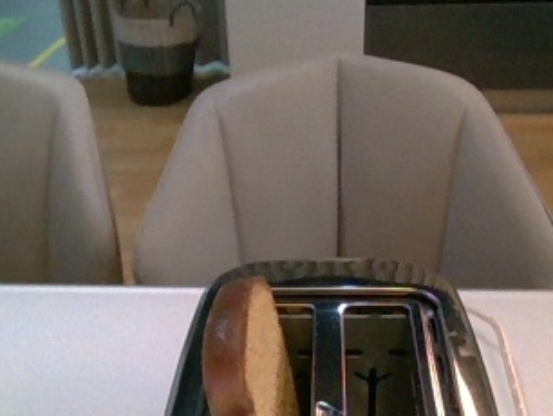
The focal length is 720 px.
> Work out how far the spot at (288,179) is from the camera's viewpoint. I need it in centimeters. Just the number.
90.2
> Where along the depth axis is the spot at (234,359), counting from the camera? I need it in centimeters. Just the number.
28.8
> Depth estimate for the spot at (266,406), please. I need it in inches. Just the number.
12.1
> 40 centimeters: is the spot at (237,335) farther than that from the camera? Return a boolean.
false
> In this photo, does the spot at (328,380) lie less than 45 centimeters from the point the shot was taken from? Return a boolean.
true
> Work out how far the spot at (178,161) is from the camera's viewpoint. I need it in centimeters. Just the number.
86.3
